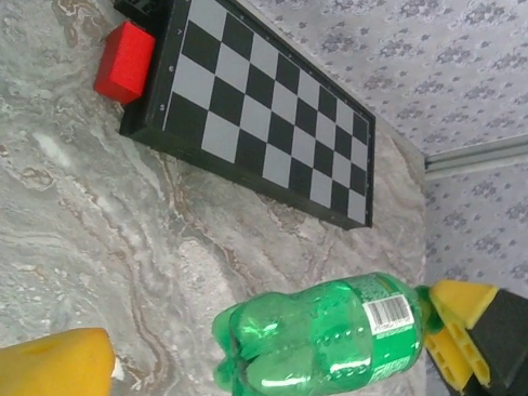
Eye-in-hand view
If a function returns true when its first argument is nearer the camera, does `check(the green bottle located at column 334, row 337, the red block located at column 120, row 79)` return true?
(A) no
(B) yes
(B) yes
From the camera's view, the space between the red block located at column 120, row 79 and the green bottle located at column 334, row 337 lies on which side of the red block located at column 120, row 79, left or right?
(A) right
(B) left
(A) right
If someone pokes the right side of the green bottle located at column 334, row 337 from the camera's perspective, does it slide farther or closer with respect to the red block located at column 120, row 79?
(A) farther
(B) closer
(B) closer
